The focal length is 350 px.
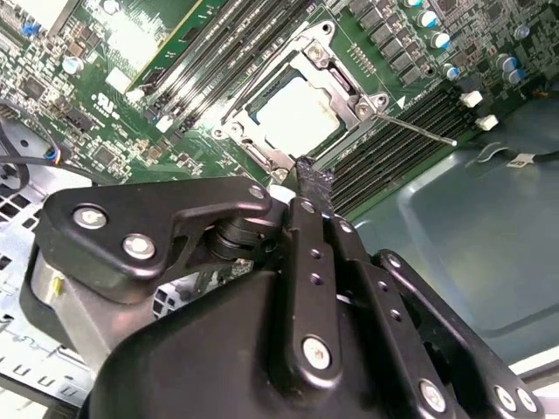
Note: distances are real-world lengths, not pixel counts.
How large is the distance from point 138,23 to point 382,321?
21.0 centimetres

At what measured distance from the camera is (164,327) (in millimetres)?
62

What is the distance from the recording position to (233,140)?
23.9 cm

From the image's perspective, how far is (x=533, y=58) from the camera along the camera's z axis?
205mm

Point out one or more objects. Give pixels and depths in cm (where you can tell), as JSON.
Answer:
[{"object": "cpu cover", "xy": [343, 80], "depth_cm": 21.1}, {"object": "thin metal locking lever", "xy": [421, 132]}]

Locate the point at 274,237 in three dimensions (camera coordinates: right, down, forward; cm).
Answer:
(-0.1, 1.0, 11.3)

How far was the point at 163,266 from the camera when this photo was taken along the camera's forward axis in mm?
71

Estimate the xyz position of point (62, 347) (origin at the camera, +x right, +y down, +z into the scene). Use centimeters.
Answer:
(-14.9, 9.7, 23.7)

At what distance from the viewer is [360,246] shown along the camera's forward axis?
0.117 metres

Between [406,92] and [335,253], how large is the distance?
152 millimetres

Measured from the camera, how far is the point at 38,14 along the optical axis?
194 mm

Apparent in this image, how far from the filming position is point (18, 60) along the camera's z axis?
0.214 metres

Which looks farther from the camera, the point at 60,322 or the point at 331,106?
the point at 331,106

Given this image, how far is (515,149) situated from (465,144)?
0.035m

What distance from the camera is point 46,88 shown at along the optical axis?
223 millimetres

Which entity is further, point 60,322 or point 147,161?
point 147,161

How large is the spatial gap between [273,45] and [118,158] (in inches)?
5.33

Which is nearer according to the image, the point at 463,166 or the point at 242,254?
the point at 242,254
